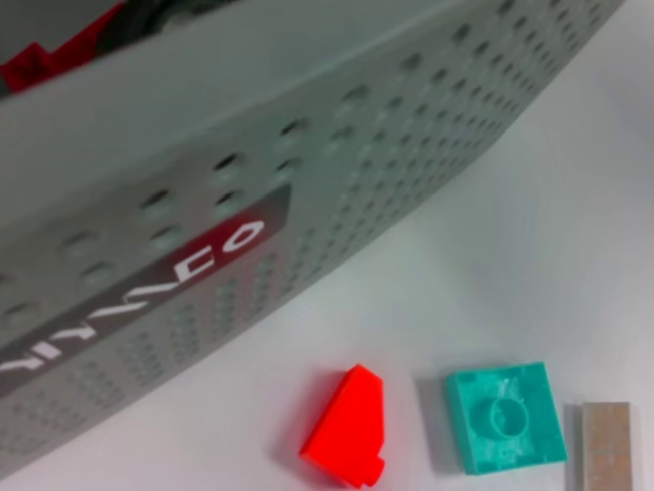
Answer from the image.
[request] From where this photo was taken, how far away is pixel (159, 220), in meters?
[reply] Approximately 0.081 meters.
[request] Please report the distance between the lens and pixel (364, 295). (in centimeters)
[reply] Approximately 21.3 centimeters.
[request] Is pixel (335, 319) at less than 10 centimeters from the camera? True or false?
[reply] False.
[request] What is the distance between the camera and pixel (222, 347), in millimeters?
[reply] Approximately 198 millimeters.
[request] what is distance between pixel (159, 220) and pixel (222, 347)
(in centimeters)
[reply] Approximately 12.2 centimeters.
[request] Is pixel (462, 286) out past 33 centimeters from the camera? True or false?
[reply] False.
